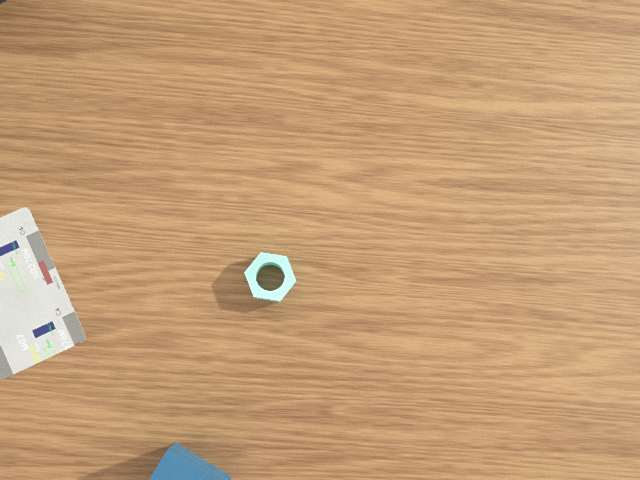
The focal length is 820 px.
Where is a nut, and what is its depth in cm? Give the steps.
Location: (275, 261)
Edges: (261, 253), (279, 301)
Span in pixels = √((279 - 261)² + (301 - 253)²) = 51 px
Real span ≈ 2.9 cm
Distance = focal length · real span / span in pixels = 820 · 2.9 / 51 = 46.6 cm
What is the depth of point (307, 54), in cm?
50.1
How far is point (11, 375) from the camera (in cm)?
46.5
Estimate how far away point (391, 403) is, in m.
0.47
